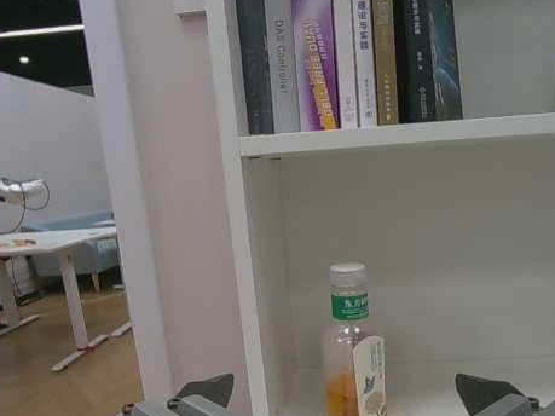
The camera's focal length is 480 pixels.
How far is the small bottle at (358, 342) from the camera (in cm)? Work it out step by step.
Physical span ≈ 6.6 cm
Edge pixels: (324, 344), (383, 342)
Span in pixels = √((383 − 324)² + (344 − 342)²) = 59 px
Distance from the camera = focal length × physical span ÷ span in pixels = 480 × 6.6 ÷ 59 = 53.7 cm
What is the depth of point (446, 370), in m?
0.712
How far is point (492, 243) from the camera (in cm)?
70.2
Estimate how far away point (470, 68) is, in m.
0.648
